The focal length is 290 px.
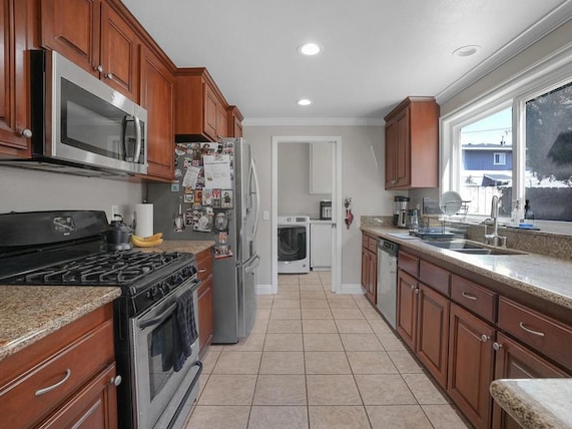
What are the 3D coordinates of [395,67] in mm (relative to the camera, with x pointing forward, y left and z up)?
(2421, -908, 1219)

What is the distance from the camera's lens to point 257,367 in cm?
219

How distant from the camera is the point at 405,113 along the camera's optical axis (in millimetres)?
3261

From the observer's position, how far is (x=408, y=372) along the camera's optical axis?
2.11m

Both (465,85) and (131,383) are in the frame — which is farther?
(465,85)

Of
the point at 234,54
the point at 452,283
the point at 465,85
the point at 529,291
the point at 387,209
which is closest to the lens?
the point at 529,291

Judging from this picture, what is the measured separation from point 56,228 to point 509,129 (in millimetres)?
3138

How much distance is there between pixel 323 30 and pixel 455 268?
5.55 feet

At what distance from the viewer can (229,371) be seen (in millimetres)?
2155

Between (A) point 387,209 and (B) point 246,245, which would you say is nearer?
(B) point 246,245

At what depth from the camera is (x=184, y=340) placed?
1530 mm

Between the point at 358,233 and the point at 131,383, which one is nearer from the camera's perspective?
the point at 131,383

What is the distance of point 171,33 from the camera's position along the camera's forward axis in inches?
77.7

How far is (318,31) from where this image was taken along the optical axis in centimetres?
192

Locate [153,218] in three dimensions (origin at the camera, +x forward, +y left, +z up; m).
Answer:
(2.47, 1.10, -0.03)

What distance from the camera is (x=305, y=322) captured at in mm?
3028

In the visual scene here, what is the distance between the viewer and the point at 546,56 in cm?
182

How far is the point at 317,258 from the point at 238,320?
2.92 meters

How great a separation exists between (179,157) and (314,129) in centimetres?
204

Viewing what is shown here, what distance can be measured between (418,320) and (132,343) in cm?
188

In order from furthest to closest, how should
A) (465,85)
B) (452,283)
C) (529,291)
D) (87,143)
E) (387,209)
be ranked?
(387,209) → (465,85) → (452,283) → (87,143) → (529,291)

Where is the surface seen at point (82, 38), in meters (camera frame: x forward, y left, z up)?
(1.41, 0.96, 0.83)

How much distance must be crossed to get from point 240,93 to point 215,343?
241 centimetres
